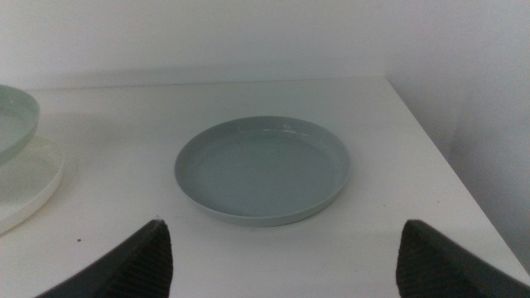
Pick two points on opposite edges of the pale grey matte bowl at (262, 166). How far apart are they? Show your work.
Physical size ≈ 17.9 cm
Opposite edges: (175, 170), (349, 170)
Size in pixels = 349 − 175 = 174 px
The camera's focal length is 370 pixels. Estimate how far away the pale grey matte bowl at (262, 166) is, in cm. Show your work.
Distance = focal length × physical size / size in pixels = 370 × 17.9 / 174 = 38.1 cm
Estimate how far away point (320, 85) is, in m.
0.605
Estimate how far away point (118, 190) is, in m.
0.389
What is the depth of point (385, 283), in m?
0.288
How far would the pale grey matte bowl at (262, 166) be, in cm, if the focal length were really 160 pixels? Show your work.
Distance = focal length × physical size / size in pixels = 160 × 17.9 / 174 = 16.5 cm
